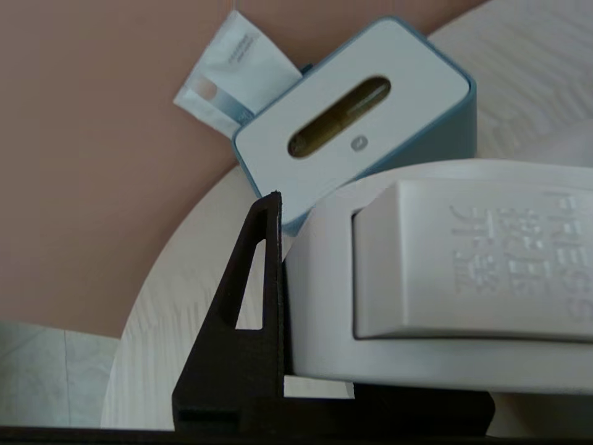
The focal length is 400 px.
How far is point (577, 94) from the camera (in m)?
0.33
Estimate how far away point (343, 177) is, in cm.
29.0
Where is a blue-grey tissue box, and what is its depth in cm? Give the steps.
Position in the image: (357, 123)
Edges: (243, 169), (464, 71)
Span in pixels = √((464 - 243)² + (169 - 71)²) = 242 px
True span ≈ 18.0 cm
Depth = focal length · true span / span in pixels = 400 · 18.0 / 242 = 29.8 cm
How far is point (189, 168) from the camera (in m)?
0.47
